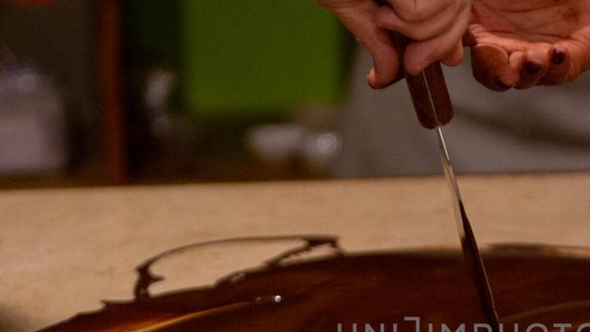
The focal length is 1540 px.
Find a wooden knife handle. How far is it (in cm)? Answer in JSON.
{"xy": [422, 91], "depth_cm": 116.1}
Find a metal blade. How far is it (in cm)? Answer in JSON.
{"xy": [466, 230], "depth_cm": 122.4}
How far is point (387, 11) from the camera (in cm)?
111.4
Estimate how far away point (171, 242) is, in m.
1.508
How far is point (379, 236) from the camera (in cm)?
152.4
